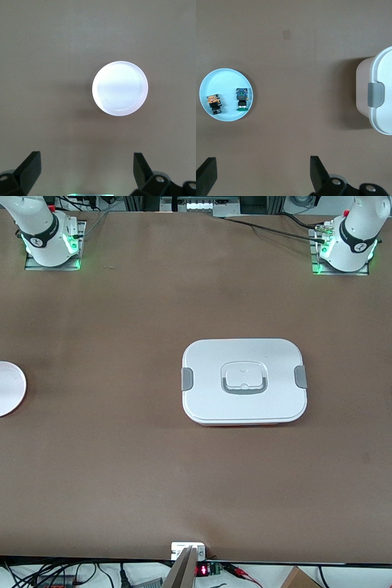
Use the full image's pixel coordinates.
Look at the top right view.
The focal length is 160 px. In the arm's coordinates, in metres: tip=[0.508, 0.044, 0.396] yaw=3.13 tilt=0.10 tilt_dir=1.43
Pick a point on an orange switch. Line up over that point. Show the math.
Orange switch: at (214, 104)
Spot straight below the gripper: (273, 96)
Offset right in the image ≈ -0.198 m
Offset up in the image ≈ -0.020 m
Image right, in the arm's axes = (cos(yaw), sin(yaw)) = (cos(3.13), sin(3.13)) = (-1.000, 0.012)
Image up, in the arm's axes = (-sin(yaw), cos(yaw)) = (-0.012, -1.000)
Move = offset right * image right + offset up * image up = -0.198 * (-1.000, 0.012) + (-0.020) * (-0.012, -1.000) = (0.198, 0.018) m
Target = tip + move = (0.508, 0.044) + (0.198, 0.018) = (0.706, 0.062) m
Length of the move = sqrt(0.198^2 + 0.018^2) = 0.199 m
Already lined up (within 0.02 m)? 0.199 >= 0.02, so no
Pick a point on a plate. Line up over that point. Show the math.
Plate: at (226, 78)
Spot straight below the gripper: (273, 96)
Offset right in the image ≈ -0.161 m
Offset up in the image ≈ 0.065 m
Image right, in the arm's axes = (cos(yaw), sin(yaw)) = (cos(3.13), sin(3.13)) = (-1.000, 0.012)
Image up, in the arm's axes = (-sin(yaw), cos(yaw)) = (-0.012, -1.000)
Move = offset right * image right + offset up * image up = -0.161 * (-1.000, 0.012) + 0.065 * (-0.012, -1.000) = (0.160, -0.067) m
Target = tip + move = (0.508, 0.044) + (0.160, -0.067) = (0.668, -0.023) m
Length of the move = sqrt(0.160^2 + (-0.067)^2) = 0.173 m
Already lined up (within 0.02 m)? 0.173 >= 0.02, so no
